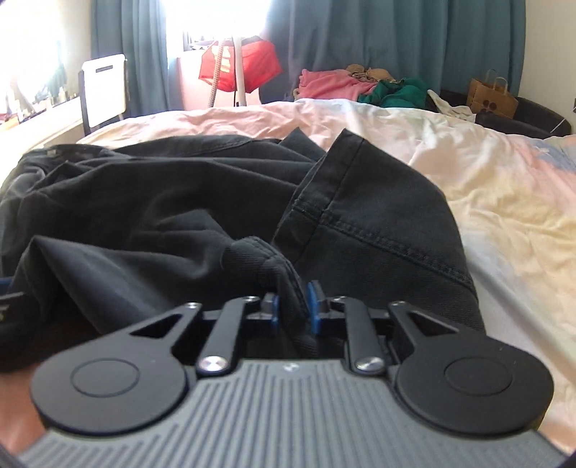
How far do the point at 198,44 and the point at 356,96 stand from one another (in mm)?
1218

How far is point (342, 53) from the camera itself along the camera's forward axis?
54.34 inches

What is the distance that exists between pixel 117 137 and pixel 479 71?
1950 mm

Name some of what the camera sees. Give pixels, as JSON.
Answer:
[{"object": "trouser leg", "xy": [378, 230]}]

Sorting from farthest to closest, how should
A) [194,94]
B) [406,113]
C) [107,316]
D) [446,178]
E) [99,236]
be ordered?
[194,94], [406,113], [446,178], [99,236], [107,316]

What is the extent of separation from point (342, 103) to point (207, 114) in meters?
0.314

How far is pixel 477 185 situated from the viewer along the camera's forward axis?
36.1 cm

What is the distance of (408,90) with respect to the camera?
1.048m

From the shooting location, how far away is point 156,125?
1.758ft

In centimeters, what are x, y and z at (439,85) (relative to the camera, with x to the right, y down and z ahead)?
(90.0, -86.2, 132.4)

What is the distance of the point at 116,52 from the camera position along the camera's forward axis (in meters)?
1.408

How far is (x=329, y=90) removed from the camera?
1282mm

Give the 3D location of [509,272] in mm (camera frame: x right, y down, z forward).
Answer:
(228, 50, 213)

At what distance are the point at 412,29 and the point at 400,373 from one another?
1794 millimetres

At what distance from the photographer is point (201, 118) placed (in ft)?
1.830

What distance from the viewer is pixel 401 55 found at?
1316 millimetres

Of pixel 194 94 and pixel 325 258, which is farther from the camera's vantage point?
pixel 194 94
